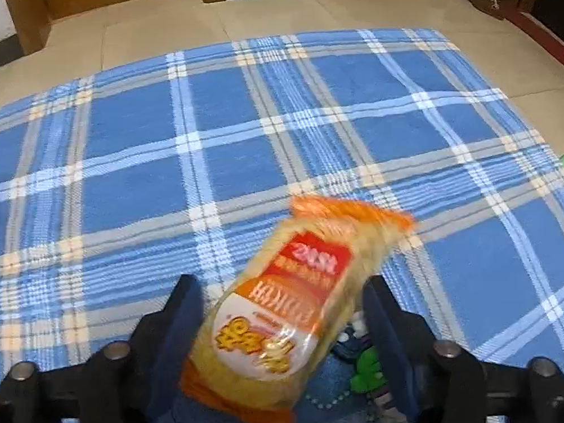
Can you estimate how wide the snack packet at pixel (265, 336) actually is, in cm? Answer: 4.1 cm.
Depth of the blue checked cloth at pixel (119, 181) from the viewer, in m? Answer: 0.160 m.
